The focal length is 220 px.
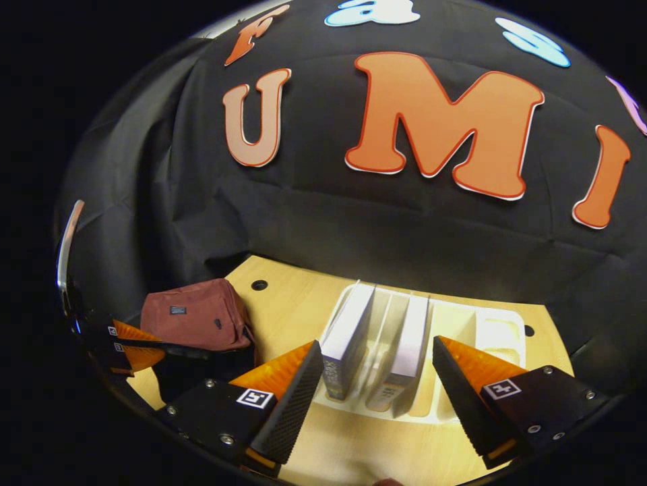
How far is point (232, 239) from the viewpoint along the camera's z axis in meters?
0.71

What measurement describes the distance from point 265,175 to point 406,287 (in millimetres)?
532

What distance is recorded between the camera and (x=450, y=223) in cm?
41.5

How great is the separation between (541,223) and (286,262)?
752 millimetres

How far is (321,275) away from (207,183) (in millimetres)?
522

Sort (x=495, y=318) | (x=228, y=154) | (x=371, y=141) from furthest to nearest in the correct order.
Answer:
(x=228, y=154) > (x=371, y=141) > (x=495, y=318)

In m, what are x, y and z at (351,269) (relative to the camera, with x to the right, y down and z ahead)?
(0.081, 0.089, 0.632)

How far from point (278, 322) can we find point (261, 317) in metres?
0.05

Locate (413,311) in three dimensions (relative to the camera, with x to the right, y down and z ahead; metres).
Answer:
(0.124, 0.111, 0.275)

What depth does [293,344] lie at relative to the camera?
45.6 cm

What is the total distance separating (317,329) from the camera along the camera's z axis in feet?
1.62

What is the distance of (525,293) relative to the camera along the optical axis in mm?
425

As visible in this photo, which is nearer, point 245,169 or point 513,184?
point 513,184

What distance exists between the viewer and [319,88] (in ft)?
1.17

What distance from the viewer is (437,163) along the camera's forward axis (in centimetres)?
34.6

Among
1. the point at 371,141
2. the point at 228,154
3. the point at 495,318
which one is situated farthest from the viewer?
the point at 228,154

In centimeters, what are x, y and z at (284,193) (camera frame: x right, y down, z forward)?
(-10.6, -14.4, 54.8)

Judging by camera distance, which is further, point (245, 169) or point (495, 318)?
point (245, 169)

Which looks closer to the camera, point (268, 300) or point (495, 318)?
point (495, 318)

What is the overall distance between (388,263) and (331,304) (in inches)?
7.97

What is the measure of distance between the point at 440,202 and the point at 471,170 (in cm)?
10.5

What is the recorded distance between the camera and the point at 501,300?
0.48 meters

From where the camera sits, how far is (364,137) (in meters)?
0.38
